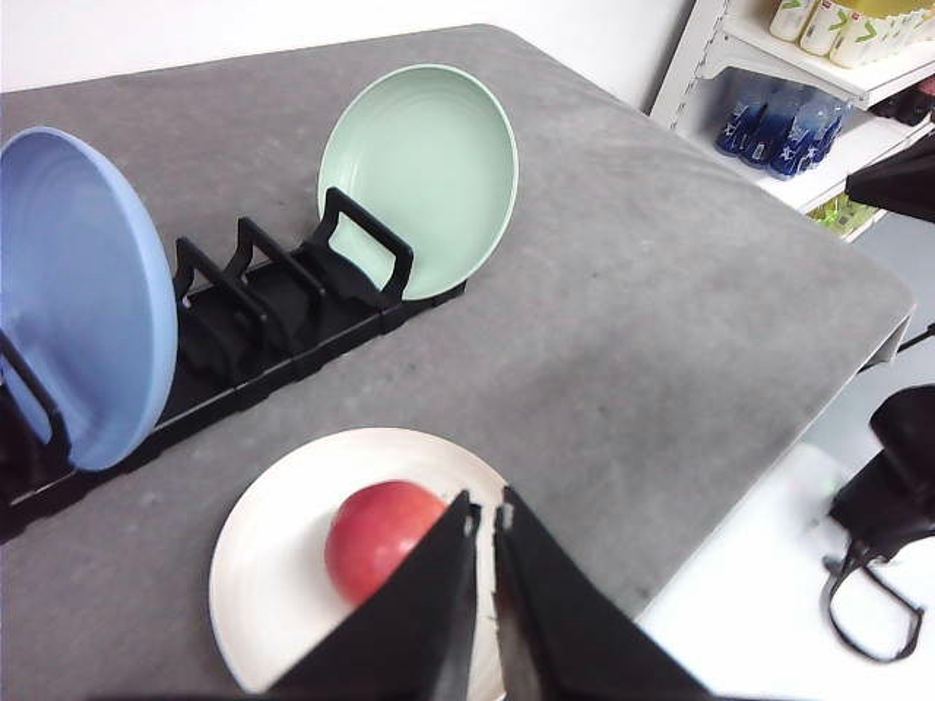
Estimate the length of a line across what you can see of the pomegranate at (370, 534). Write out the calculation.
True span ≈ 7.3 cm
Edge pixels: (331, 579), (415, 483)
Apparent span = sqrt((415 - 331)^2 + (579 - 483)^2) = 128 px
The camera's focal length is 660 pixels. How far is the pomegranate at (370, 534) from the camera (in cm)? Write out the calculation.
Distance from the camera = focal length * true span / apparent span = 660 * 7.3 / 128 = 37.6 cm
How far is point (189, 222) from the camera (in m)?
0.62
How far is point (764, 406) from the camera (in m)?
0.63
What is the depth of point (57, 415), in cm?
37.8
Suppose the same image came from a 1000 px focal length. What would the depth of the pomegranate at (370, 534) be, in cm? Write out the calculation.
Distance from the camera = focal length * true span / apparent span = 1000 * 7.3 / 128 = 57.0 cm
